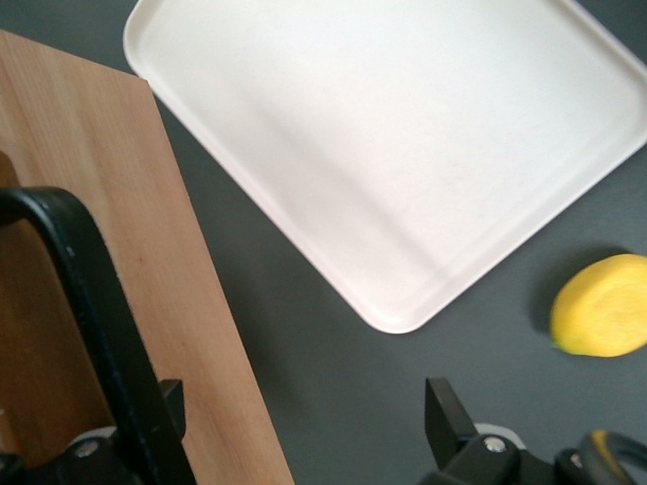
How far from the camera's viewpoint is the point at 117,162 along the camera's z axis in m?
0.18

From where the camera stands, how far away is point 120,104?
0.19 m

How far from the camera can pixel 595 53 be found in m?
0.28

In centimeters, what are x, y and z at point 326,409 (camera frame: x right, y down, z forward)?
(0.3, 16.1, 39.3)

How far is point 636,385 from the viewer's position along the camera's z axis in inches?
12.13

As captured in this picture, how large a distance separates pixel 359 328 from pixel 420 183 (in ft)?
0.46

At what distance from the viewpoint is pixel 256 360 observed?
1.334ft

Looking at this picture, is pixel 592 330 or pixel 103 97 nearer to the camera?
pixel 103 97

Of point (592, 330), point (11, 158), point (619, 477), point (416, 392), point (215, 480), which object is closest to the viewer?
point (619, 477)

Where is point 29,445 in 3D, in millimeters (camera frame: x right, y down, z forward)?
(-85, 59, 118)

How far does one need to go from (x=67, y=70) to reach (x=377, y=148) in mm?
223

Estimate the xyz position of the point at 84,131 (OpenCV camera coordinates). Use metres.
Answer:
(-0.099, -0.046, 0.168)

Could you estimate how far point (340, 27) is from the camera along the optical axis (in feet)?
1.07

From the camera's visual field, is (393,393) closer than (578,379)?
No

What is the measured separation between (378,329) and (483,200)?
0.463ft

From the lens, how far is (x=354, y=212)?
348 mm

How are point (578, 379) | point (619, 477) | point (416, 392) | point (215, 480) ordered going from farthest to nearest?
point (416, 392) → point (578, 379) → point (215, 480) → point (619, 477)

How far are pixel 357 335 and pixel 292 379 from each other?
0.275 feet

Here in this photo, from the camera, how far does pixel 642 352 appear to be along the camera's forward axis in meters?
0.30

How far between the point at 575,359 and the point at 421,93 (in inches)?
9.53

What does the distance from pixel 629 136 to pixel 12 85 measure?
0.35 m

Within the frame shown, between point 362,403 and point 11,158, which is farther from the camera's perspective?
point 362,403

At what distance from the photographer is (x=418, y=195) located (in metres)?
0.33
